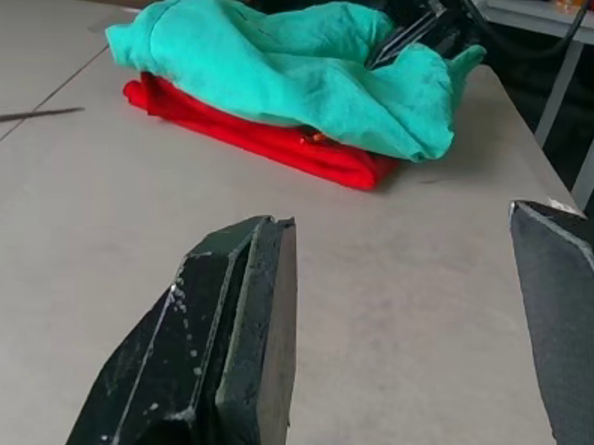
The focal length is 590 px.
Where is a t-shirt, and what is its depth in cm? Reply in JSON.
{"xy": [257, 133], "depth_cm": 38.8}
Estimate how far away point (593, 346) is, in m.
0.07
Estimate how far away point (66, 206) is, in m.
0.31
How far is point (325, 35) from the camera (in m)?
0.44
